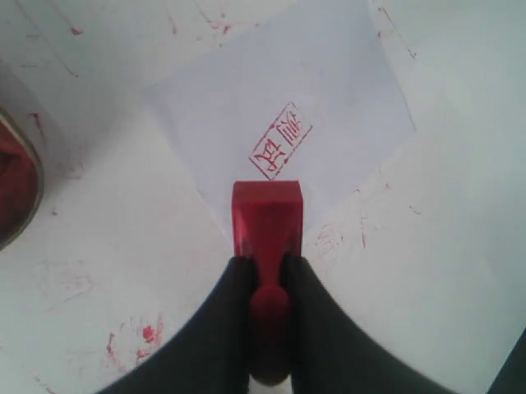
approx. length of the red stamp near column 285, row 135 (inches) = 1.5
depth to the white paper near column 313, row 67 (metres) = 0.217
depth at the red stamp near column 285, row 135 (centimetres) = 21.1
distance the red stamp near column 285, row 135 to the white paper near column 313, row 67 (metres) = 0.040
